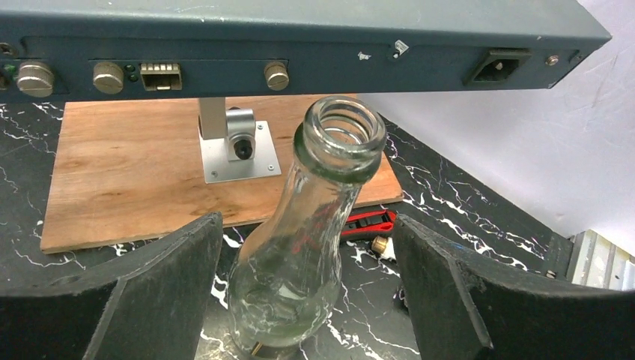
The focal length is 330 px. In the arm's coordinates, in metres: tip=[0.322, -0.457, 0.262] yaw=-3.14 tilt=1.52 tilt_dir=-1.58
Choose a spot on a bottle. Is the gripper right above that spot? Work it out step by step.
Bottle: pixel (285, 274)
Going straight down, the gripper lands at: (306, 221)
Error right in the image ≈ -0.004 m
Error up in the image ≈ -0.008 m
Image right, in the arm's axes = (cos(yaw), sin(yaw)) = (cos(-3.14), sin(-3.14)) = (-1.000, -0.002)
Image up, in the arm's axes = (-sin(yaw), cos(yaw)) = (0.002, -1.000)
Move = error right × image right + error up × image up = -0.004 × (-1.000, -0.002) + (-0.008) × (0.002, -1.000) = (0.004, 0.008) m
New position = tip + move = (0.322, -0.457) + (0.004, 0.008) = (0.326, -0.449) m
Length of the move = √(0.004² + 0.008²) = 0.009 m
Lined up (within 0.02 m)? 0.009 < 0.02, so yes
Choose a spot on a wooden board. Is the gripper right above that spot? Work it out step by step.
Wooden board: pixel (131, 191)
Going straight down, the gripper lands at: (306, 221)
Error right in the image ≈ -0.174 m
Error up in the image ≈ 0.147 m
Image right, in the arm's axes = (cos(yaw), sin(yaw)) = (cos(-3.14), sin(-3.14)) = (-1.000, -0.002)
Image up, in the arm's axes = (-sin(yaw), cos(yaw)) = (0.002, -1.000)
Move = error right × image right + error up × image up = -0.174 × (-1.000, -0.002) + 0.147 × (0.002, -1.000) = (0.174, -0.147) m
New position = tip + move = (0.322, -0.457) + (0.174, -0.147) = (0.496, -0.604) m
Length of the move = √(0.174² + (-0.147)²) = 0.228 m
Lined up (within 0.02 m)? 0.228 ≥ 0.02, so no
